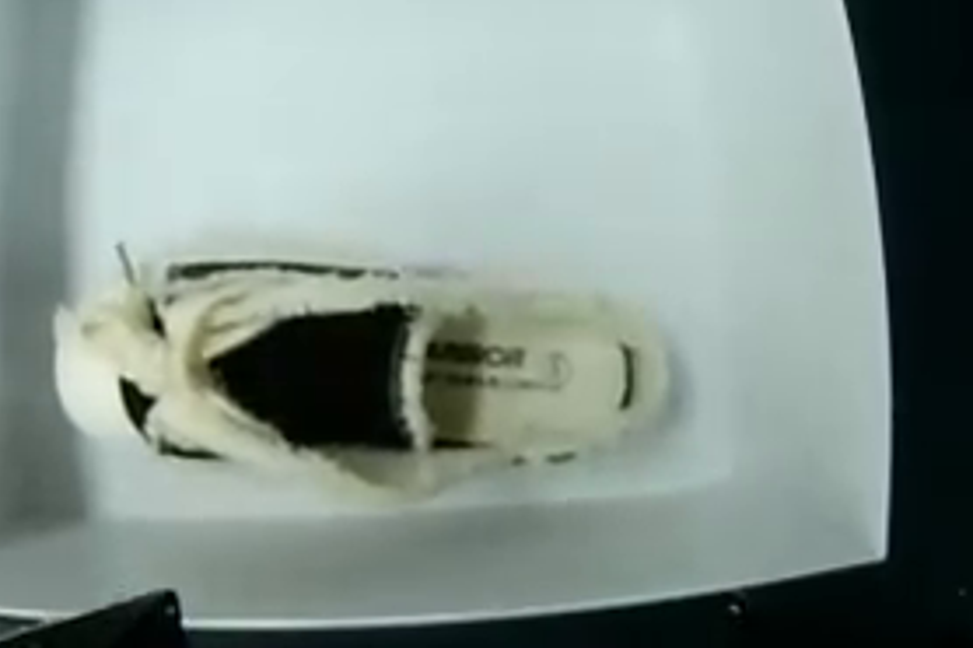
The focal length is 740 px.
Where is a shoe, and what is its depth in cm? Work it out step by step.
Location: (383, 383)
Endpoints: (350, 492), (368, 272)
Apparent size = sqrt((368 - 350)^2 + (492 - 272)^2) = 221 px
Real size ≈ 8.2 cm
Depth = focal length * real size / apparent size = 740 * 8.2 / 221 = 27.5 cm
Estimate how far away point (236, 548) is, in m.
0.290
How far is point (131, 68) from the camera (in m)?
0.338
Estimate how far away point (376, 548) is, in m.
0.286
